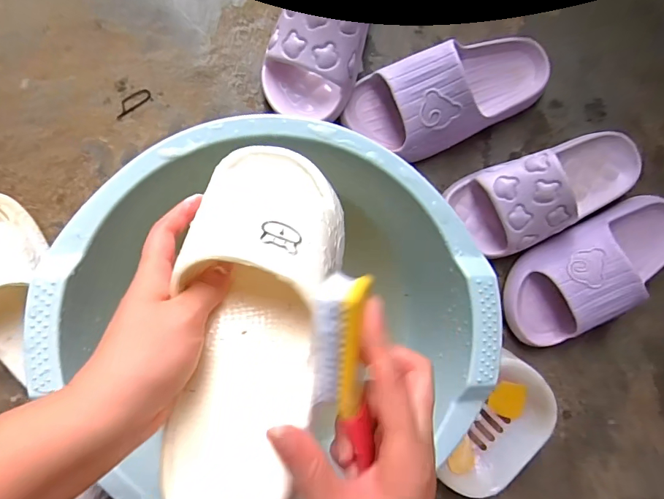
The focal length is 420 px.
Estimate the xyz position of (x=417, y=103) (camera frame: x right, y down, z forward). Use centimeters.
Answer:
(9.3, -16.0, 46.3)

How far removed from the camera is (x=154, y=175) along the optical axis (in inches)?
12.96

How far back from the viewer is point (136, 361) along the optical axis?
20.8cm

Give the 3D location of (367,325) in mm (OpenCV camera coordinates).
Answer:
(19, 42, 228)

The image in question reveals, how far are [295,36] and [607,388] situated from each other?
0.566m

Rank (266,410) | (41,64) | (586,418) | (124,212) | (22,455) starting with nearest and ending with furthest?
(22,455), (266,410), (124,212), (41,64), (586,418)

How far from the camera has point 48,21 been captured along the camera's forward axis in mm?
449

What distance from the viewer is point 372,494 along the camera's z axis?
0.699 feet

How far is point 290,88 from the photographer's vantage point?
478 millimetres

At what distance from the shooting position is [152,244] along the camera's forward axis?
266mm

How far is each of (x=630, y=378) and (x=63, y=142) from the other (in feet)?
2.448

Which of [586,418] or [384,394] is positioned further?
[586,418]

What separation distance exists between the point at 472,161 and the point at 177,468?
18.11 inches

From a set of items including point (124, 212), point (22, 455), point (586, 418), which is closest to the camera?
point (22, 455)

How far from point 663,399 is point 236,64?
0.682 metres

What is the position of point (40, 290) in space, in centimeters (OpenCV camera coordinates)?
(-22.3, 3.2, 30.7)

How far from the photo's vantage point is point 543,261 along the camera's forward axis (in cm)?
50.3

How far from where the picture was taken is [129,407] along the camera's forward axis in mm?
203

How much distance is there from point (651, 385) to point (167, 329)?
23.83 inches

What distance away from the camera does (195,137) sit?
33.2cm

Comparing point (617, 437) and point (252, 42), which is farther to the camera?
point (617, 437)

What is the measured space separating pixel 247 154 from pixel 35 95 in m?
0.316

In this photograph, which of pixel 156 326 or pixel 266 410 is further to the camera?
pixel 266 410
